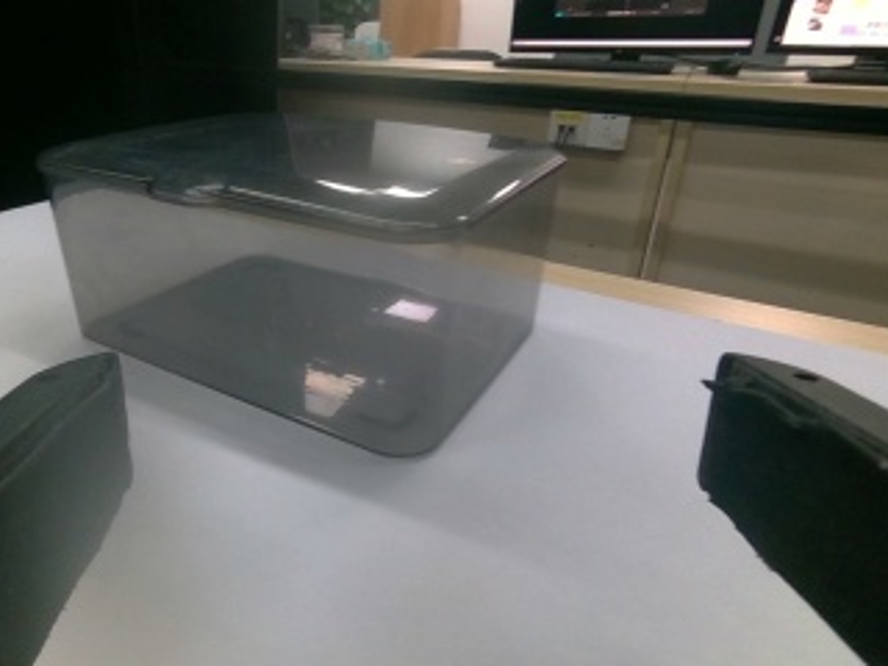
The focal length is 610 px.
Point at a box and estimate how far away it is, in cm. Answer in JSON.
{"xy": [309, 278], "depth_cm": 23.4}
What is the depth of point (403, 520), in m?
0.219
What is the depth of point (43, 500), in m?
0.068
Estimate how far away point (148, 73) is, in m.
1.461
